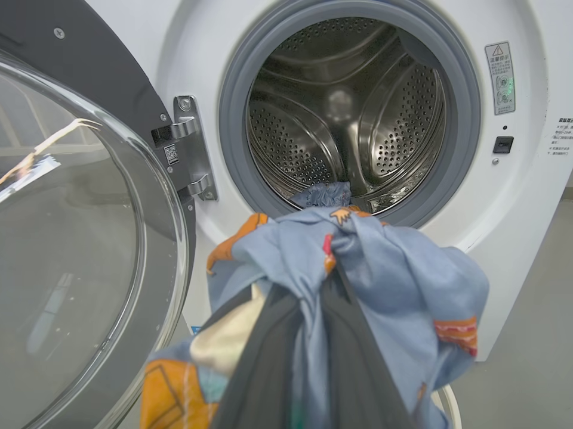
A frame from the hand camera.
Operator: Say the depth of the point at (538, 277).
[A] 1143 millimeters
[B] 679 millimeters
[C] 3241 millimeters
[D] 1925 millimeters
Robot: [B] 679 millimeters
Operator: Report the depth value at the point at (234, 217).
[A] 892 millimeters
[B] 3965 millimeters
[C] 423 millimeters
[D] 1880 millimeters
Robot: [C] 423 millimeters
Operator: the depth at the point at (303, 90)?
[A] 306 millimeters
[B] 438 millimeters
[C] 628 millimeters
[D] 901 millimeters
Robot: [C] 628 millimeters
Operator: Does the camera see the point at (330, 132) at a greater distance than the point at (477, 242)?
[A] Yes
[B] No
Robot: [A] Yes
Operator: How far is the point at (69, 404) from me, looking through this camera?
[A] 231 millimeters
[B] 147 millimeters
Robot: [A] 231 millimeters
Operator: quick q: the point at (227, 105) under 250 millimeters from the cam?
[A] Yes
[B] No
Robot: [B] No
